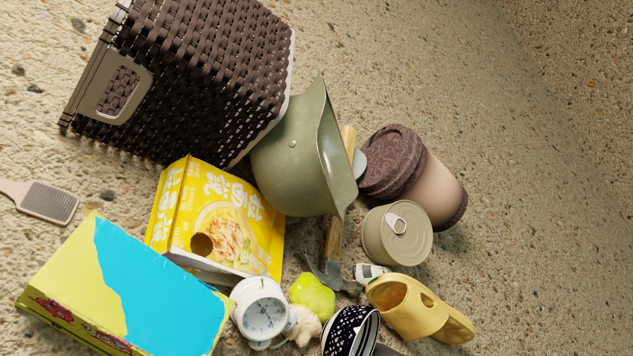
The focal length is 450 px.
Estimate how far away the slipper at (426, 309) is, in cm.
82.8
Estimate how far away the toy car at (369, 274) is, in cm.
86.6
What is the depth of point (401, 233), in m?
0.864
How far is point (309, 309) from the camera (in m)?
0.701
